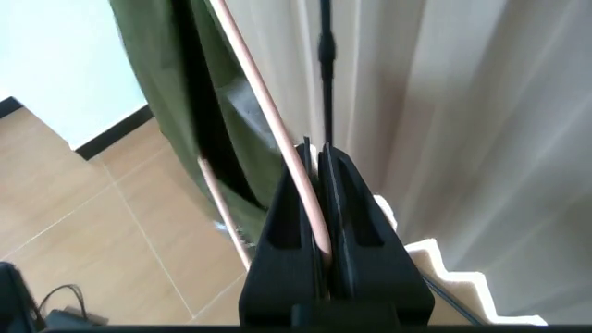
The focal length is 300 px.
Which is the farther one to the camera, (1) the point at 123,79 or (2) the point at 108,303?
(1) the point at 123,79

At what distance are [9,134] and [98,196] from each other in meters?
0.988

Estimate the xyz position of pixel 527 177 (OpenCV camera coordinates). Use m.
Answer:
(0.439, 0.021, 0.562)

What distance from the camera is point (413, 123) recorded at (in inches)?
28.55

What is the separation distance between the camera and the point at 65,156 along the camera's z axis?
1726mm

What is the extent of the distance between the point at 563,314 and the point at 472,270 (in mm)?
256

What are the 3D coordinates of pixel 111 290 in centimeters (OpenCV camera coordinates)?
(-78.3, 52.9, 124.8)

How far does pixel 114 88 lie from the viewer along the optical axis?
158.5 centimetres

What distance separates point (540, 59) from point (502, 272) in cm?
65.7

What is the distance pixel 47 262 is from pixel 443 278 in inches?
67.36

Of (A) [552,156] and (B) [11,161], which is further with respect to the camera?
(B) [11,161]

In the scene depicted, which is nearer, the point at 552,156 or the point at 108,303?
the point at 552,156

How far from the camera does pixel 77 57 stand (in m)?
1.385

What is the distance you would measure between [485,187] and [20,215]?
206.8 cm

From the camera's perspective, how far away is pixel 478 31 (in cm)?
45.6

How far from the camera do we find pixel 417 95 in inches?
26.16

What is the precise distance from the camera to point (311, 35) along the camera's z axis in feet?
2.544

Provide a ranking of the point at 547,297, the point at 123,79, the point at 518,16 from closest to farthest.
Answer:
the point at 518,16 < the point at 547,297 < the point at 123,79

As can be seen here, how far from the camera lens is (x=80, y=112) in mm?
1544

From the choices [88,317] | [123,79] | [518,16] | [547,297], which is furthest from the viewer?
[123,79]

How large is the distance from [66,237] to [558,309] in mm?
1901

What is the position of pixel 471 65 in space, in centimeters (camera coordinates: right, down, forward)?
(29.6, -17.1, 50.2)

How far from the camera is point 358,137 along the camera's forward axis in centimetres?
94.6
